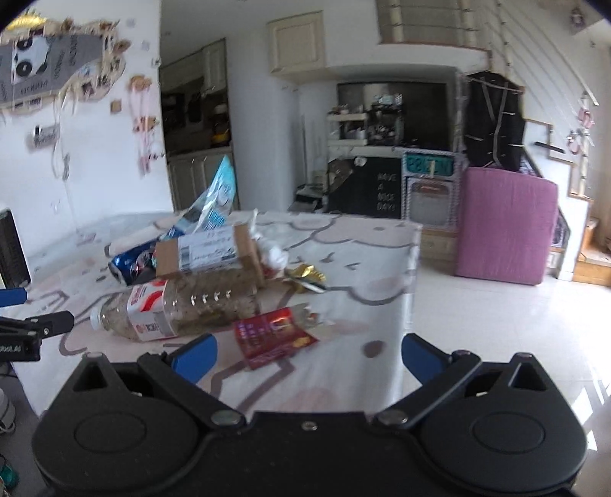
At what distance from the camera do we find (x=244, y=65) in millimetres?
1919

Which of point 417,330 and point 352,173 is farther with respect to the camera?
point 352,173

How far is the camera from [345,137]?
6.799 ft

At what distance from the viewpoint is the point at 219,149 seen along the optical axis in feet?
7.865

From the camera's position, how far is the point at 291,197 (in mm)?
2556

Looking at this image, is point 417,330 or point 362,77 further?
point 362,77

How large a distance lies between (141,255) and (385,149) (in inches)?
75.48

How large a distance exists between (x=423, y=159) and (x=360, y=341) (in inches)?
73.34

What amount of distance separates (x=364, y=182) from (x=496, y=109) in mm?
1166

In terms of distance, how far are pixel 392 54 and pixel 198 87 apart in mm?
2192

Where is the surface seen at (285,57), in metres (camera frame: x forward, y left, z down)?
(1.773, 0.213, -1.610)

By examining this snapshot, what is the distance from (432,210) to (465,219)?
0.310 meters

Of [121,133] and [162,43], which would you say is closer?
[121,133]

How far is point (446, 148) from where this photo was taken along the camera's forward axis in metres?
1.796

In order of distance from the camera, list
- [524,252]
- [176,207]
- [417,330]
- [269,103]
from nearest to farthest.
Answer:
[417,330]
[524,252]
[269,103]
[176,207]

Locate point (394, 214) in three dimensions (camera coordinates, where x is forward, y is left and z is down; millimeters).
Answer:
(2118, -635, -392)

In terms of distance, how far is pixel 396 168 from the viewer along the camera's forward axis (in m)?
1.957

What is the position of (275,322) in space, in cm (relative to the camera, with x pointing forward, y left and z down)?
(28.6, 3.7, 5.8)

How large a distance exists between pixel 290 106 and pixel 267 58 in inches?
20.41

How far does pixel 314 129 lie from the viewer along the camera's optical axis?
2.422 metres

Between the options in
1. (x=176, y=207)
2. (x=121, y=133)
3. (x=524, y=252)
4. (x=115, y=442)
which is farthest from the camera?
(x=176, y=207)

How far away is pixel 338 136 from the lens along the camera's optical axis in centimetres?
208.3

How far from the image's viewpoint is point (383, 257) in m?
0.468
